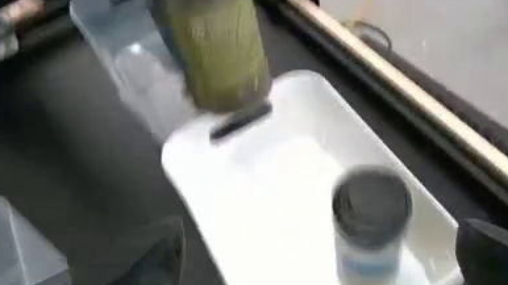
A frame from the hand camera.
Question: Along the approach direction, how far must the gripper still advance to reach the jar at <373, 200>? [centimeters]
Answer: Approximately 11.7 cm.

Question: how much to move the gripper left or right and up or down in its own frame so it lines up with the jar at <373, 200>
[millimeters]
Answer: Move 39 mm to the right and 47 mm down.

